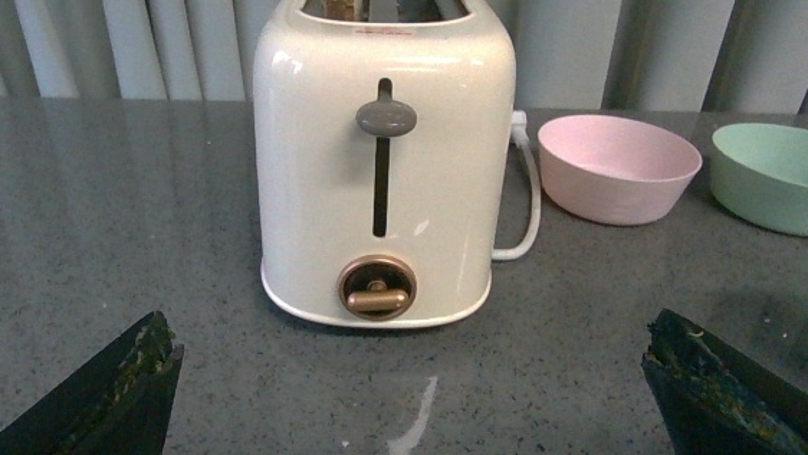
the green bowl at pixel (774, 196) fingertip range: 41.7 cm
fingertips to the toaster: 13.8 cm
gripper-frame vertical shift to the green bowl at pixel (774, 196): down 13.0 cm
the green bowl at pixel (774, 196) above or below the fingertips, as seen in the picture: above
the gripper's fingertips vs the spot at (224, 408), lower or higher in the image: higher
